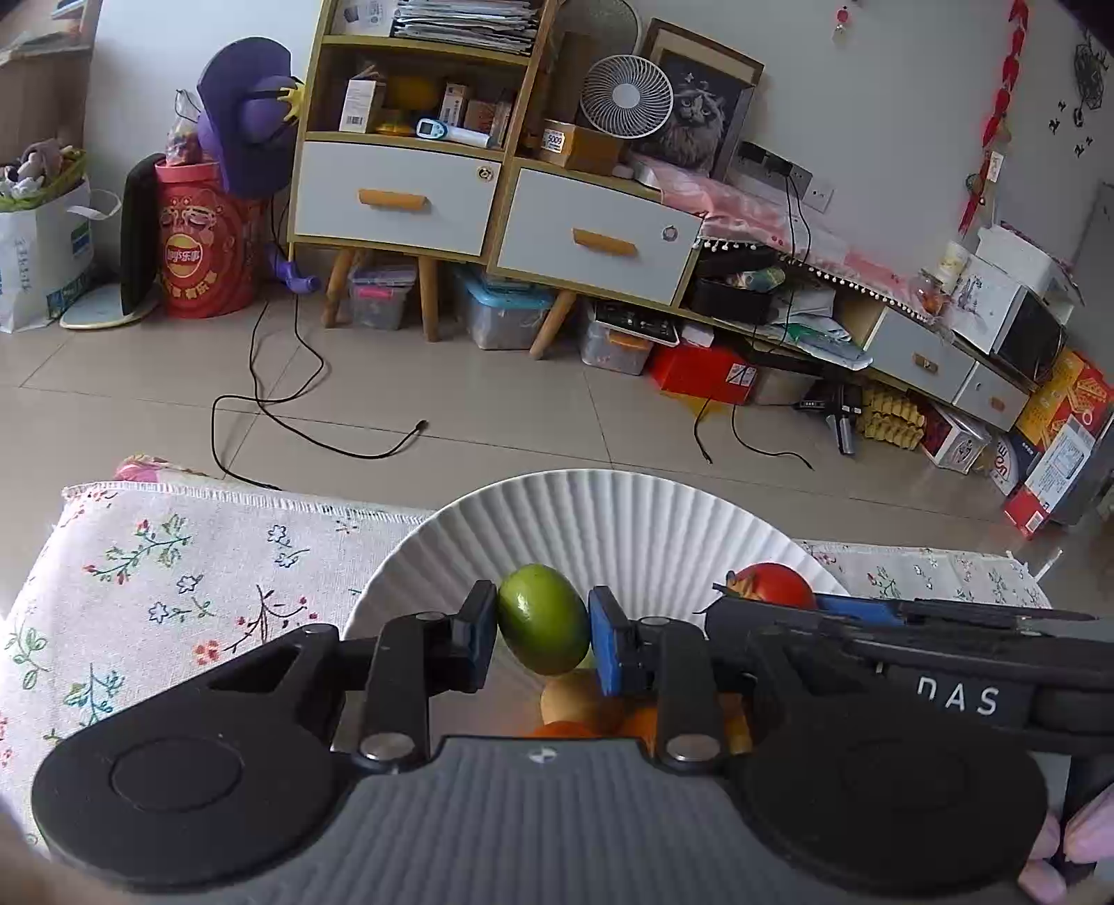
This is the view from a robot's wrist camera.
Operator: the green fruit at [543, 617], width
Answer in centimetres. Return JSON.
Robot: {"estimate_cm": 2.3}
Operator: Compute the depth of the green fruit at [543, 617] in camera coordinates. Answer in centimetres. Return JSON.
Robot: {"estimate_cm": 13.3}
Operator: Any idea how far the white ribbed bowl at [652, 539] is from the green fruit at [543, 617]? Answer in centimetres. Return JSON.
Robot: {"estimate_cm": 9.1}
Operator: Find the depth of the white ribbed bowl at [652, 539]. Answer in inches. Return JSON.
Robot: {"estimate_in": 8.3}
